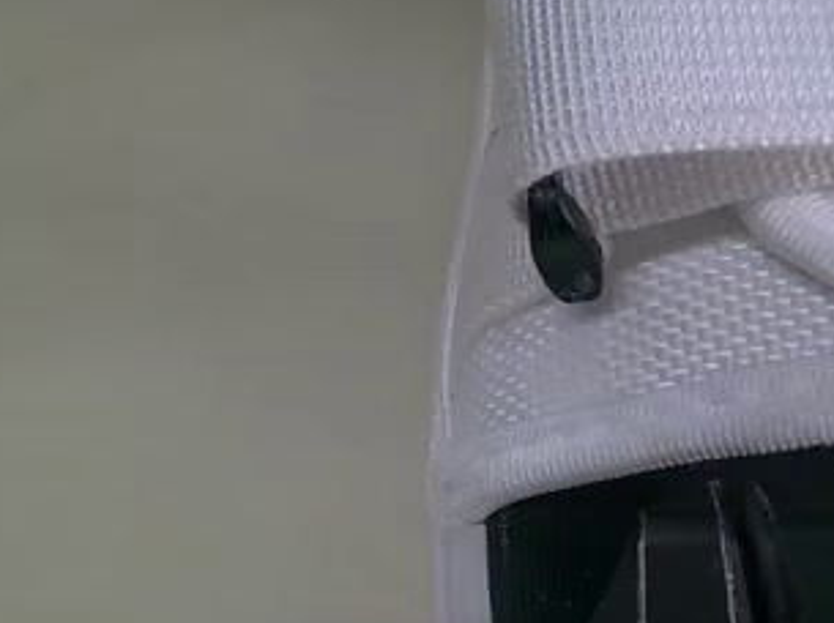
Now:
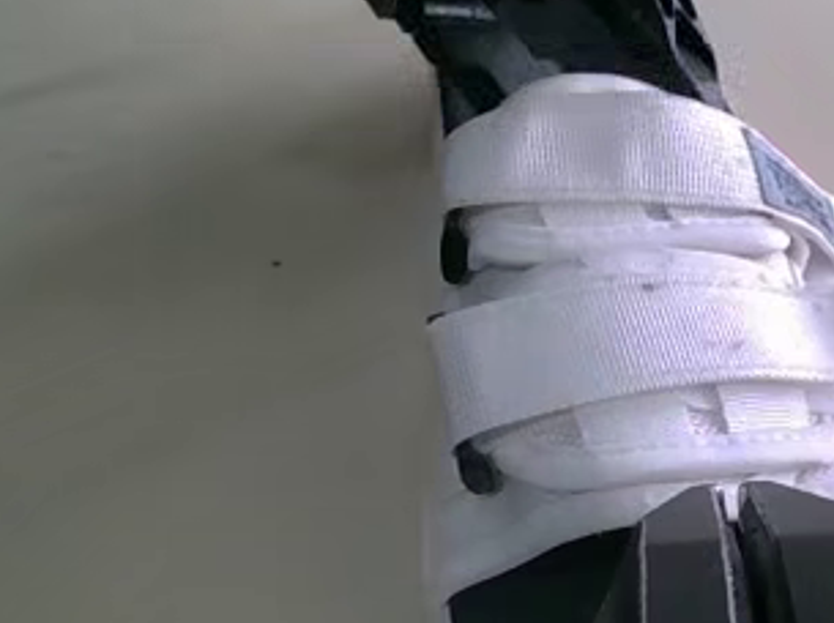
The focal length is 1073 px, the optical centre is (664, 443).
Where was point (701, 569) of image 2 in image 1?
on the gripper
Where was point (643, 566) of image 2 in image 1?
on the gripper
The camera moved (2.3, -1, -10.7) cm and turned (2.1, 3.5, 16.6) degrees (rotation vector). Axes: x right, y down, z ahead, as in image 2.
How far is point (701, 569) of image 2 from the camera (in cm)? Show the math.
Match in image 1: it moves with the camera, so can't triangulate
Depth by eye ≈ 7.7 cm
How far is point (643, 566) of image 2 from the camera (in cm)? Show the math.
Match in image 1: it moves with the camera, so can't triangulate
Depth by eye ≈ 7.8 cm
